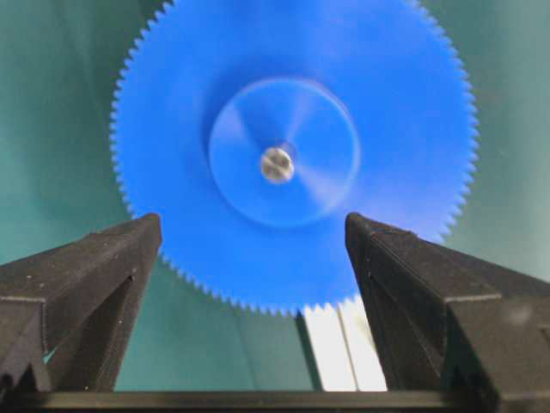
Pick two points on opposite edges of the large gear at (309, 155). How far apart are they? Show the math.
True size ≈ 15.4 cm
Endpoints: (113, 155), (474, 155)
Size in the image = 474 - 113 = 361 px
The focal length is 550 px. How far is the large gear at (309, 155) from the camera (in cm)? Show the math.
Distance = focal length * true size / size in the image = 550 * 15.4 / 361 = 23.5 cm
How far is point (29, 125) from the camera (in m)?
0.301
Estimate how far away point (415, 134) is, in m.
0.221
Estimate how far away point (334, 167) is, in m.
0.223
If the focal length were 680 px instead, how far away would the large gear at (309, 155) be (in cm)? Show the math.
Distance = focal length * true size / size in the image = 680 * 15.4 / 361 = 29.0 cm
